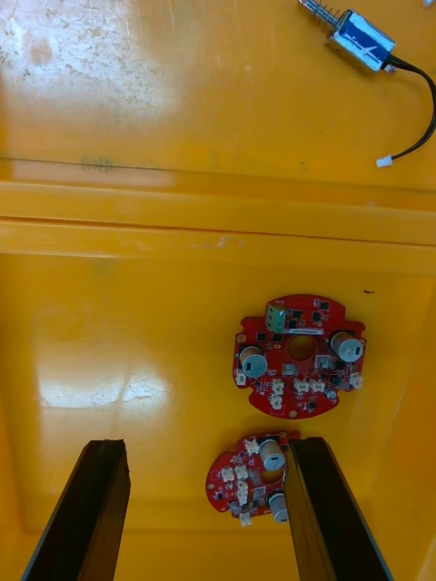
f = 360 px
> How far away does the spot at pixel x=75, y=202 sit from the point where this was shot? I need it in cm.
15.0cm, roughly.
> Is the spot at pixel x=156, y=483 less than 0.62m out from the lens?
Yes
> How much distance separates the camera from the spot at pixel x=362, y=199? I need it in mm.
Estimated at 187mm.
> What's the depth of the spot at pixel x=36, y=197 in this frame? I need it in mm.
Roughly 148mm.
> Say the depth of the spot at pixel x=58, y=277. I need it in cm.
It's 22.9cm away.
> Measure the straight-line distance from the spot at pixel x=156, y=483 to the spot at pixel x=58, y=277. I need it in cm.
It's about 19.1cm.
